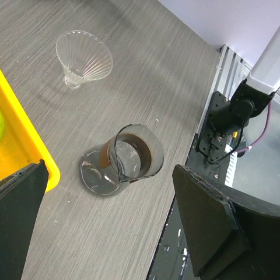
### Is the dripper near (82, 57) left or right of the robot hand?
Left

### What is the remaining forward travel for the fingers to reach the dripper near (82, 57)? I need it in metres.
0.299 metres

